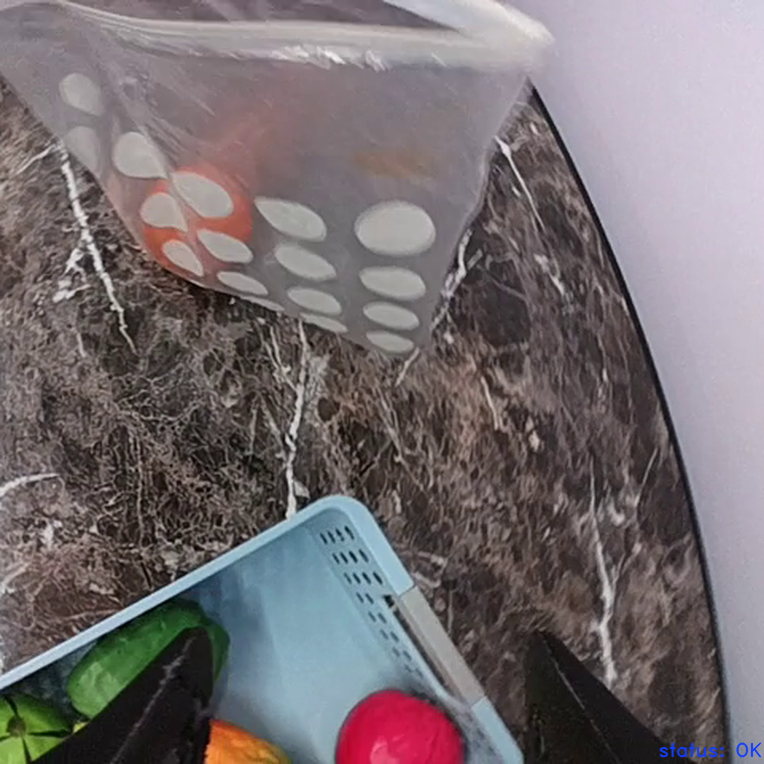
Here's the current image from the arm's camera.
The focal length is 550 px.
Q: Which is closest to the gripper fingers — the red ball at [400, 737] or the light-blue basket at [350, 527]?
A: The light-blue basket
